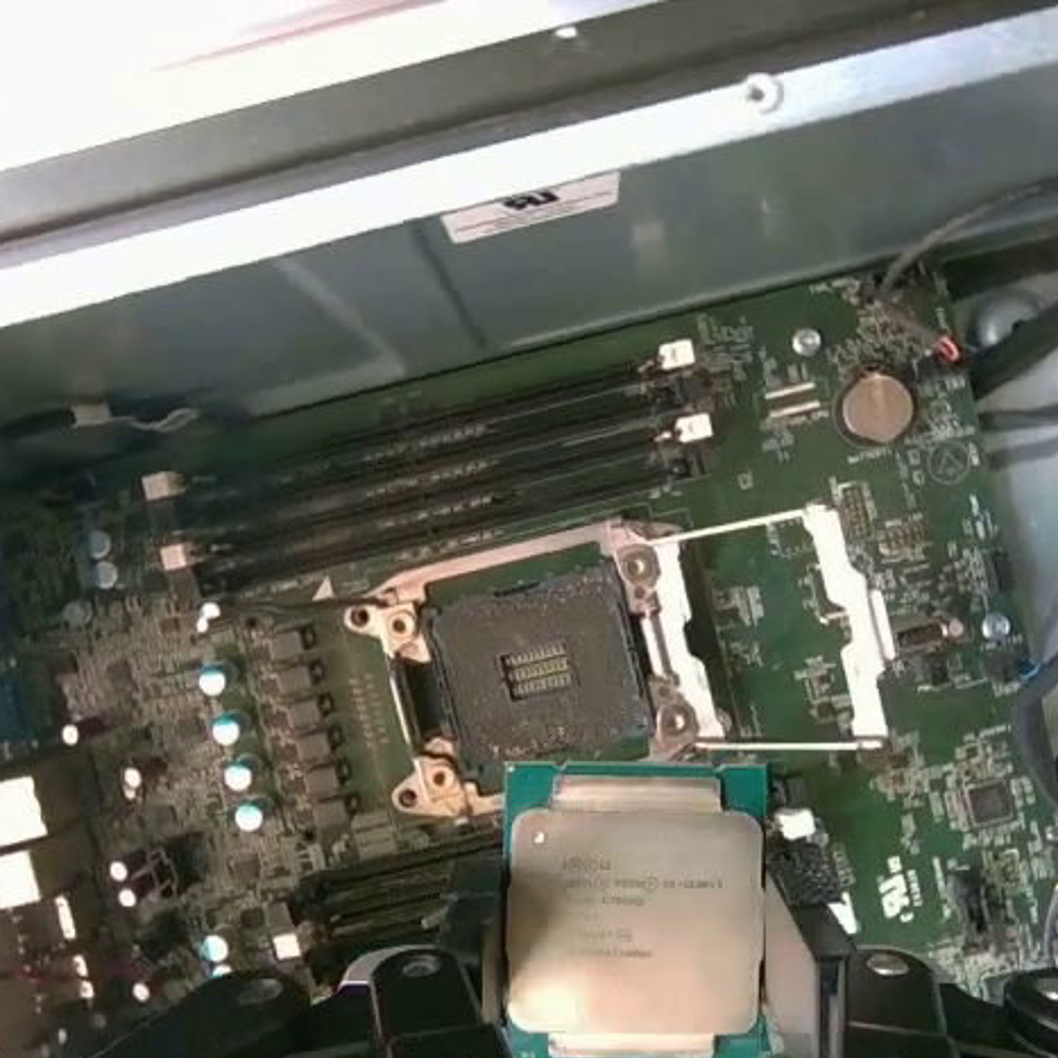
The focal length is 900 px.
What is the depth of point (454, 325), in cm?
21.8
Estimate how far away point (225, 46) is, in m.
0.274
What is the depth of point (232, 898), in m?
0.270
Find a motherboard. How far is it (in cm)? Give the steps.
Location: (671, 481)
Opposite edges: (89, 823), (1015, 613)
Apparent size = sqrt((1015 - 89)**2 + (823 - 613)**2) = 950 px
Real size ~ 28.6 cm
Depth = focal length * real size / apparent size = 900 * 28.6 / 950 = 27.1 cm
